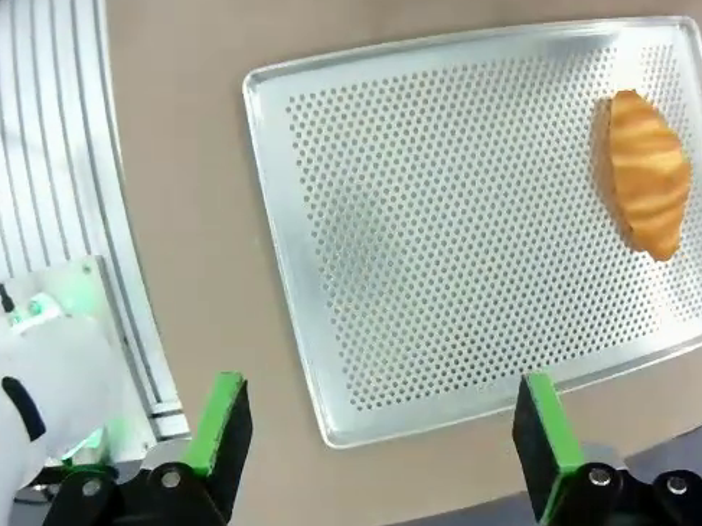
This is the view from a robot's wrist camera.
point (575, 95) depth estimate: 387 mm
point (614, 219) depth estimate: 402 mm
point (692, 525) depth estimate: 73 mm
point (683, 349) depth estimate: 409 mm
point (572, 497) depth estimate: 85 mm
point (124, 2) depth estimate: 371 mm
